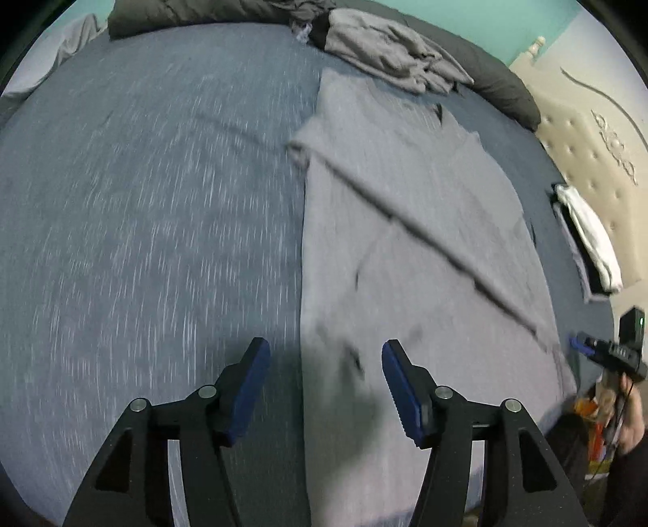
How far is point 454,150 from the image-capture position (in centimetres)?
35.8

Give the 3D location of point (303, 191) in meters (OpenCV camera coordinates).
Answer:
(-0.021, -0.085, 0.237)

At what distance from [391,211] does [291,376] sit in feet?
0.622

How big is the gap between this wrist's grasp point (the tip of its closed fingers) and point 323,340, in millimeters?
63

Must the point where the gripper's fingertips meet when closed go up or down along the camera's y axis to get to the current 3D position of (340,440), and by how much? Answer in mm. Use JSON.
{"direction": "down", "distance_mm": 92}

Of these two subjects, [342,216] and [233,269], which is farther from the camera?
[342,216]

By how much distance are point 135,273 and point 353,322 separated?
186mm

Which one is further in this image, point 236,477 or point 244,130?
point 244,130

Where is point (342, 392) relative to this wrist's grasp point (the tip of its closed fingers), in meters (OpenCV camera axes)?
(0.014, 0.055, 0.050)

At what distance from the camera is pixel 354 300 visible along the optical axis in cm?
21.2

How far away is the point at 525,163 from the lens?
563 millimetres

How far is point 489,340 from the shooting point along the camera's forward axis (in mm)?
246

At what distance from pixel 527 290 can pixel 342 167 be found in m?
0.345

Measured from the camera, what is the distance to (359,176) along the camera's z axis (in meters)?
0.248

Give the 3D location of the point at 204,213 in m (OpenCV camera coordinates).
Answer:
(-0.106, -0.055, 0.197)

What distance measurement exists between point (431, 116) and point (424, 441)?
1.822 feet

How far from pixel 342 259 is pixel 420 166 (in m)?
0.200

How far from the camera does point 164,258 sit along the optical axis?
0.173m

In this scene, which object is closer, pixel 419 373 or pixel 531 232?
pixel 419 373

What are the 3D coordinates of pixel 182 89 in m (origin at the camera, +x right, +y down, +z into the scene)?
(-0.210, -0.275, 0.243)

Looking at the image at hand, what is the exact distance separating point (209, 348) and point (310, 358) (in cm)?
7.7

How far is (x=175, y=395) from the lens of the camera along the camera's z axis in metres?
0.143

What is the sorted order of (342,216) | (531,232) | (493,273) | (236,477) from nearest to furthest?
(236,477)
(342,216)
(493,273)
(531,232)

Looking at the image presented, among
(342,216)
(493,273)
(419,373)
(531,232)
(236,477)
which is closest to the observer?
(419,373)

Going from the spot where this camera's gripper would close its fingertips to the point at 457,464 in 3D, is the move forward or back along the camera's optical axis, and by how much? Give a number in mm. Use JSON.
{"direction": "back", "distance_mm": 87}

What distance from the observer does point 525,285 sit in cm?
31.3

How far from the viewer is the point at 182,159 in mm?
205
